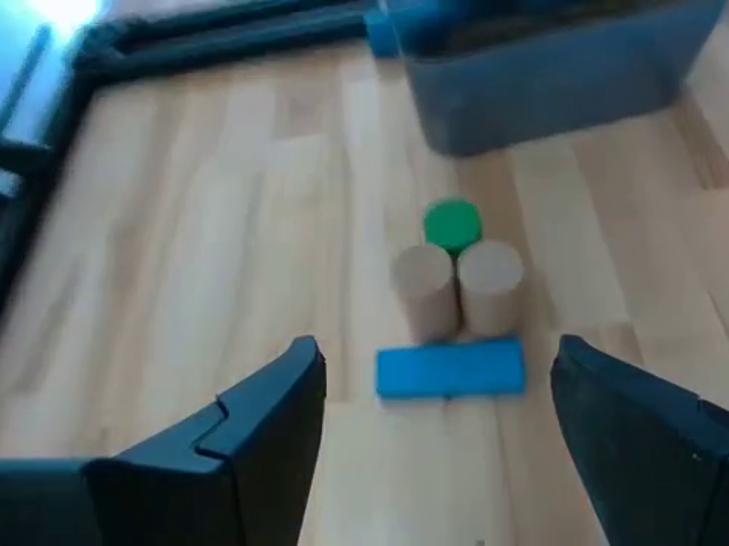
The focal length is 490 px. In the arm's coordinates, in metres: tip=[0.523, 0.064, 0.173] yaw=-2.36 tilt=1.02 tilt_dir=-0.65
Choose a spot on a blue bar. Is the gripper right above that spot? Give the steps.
Blue bar: pixel (450, 369)
Going straight down, the gripper lands at: (484, 513)
Gap right in the image: about -0.009 m
Gap up in the image: about 0.064 m
Image right, in the arm's axes = (cos(yaw), sin(yaw)) = (cos(-2.36), sin(-2.36)) = (-0.710, -0.704)
Image up, in the arm's axes = (-sin(yaw), cos(yaw)) = (0.704, -0.710)
Move = gap right * image right + gap up * image up = -0.009 * (-0.710, -0.704) + 0.064 * (0.704, -0.710) = (0.051, -0.039) m
Goal = tip + move = (0.523, 0.064) + (0.051, -0.039) = (0.574, 0.025) m
Length of the move = sqrt(0.051^2 + (-0.039)^2) = 0.064 m
Lined up (within 0.02 m)? 0.064 >= 0.02, so no
